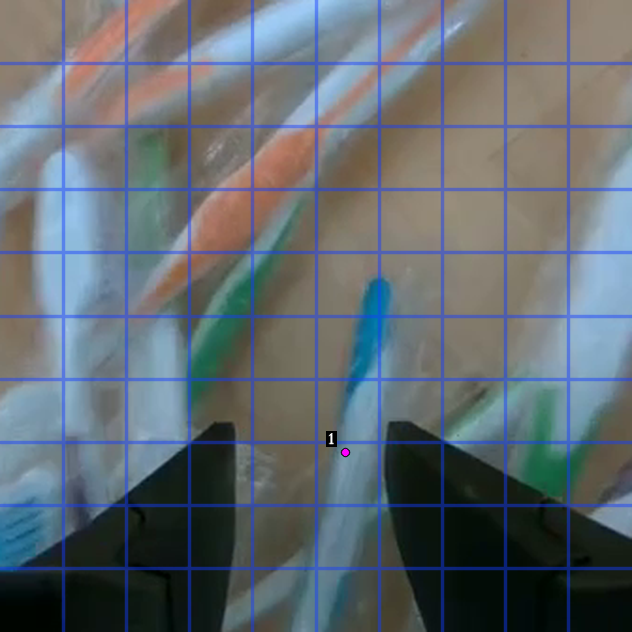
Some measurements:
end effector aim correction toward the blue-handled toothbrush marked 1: right 1.0 cm / down 1.2 cm
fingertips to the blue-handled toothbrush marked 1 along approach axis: 1.7 cm
